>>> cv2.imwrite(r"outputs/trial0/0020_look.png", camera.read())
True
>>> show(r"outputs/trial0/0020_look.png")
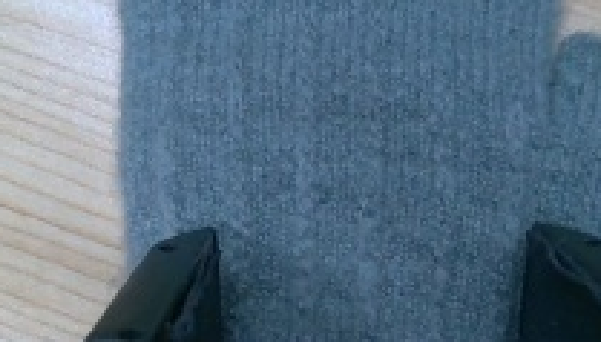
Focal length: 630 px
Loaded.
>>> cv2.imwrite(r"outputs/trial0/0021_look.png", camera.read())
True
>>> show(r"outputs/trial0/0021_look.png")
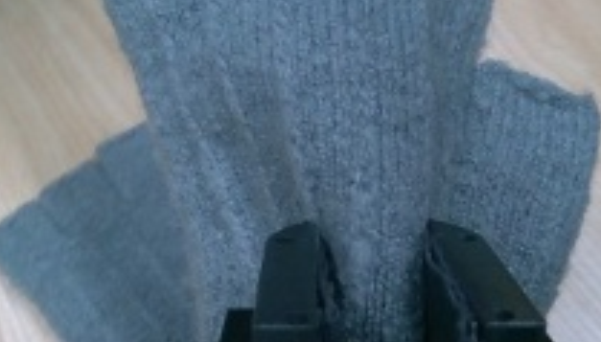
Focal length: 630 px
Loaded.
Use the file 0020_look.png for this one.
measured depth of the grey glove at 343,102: 0.101 meters
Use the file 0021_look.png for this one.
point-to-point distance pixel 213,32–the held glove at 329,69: 0.025 meters
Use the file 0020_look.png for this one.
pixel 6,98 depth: 0.130 meters
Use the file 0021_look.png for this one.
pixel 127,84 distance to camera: 0.241 meters
